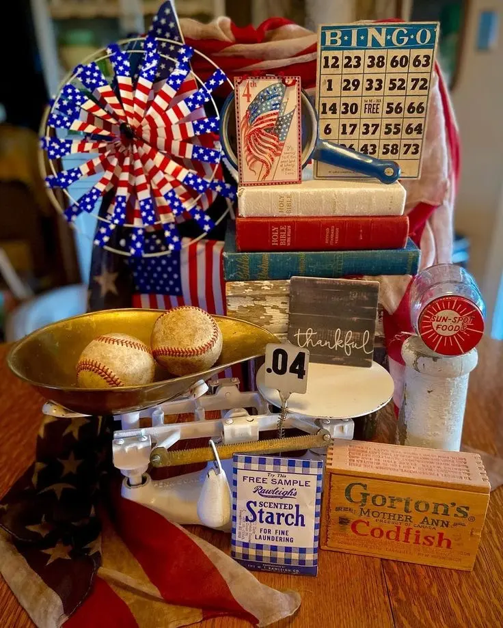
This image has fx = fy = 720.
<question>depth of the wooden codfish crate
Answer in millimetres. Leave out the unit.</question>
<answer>696</answer>
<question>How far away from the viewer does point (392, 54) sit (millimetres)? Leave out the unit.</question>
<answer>805</answer>
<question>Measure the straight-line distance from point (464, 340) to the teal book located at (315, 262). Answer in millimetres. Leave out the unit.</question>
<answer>188</answer>
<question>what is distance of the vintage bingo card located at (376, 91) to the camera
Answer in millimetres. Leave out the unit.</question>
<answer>824</answer>
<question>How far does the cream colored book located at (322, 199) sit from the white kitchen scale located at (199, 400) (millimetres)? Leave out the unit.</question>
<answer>260</answer>
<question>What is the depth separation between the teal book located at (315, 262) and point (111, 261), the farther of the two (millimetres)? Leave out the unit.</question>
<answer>166</answer>
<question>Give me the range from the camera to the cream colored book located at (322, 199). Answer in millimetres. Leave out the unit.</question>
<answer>797</answer>
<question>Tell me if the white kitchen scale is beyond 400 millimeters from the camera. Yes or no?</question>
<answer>yes</answer>
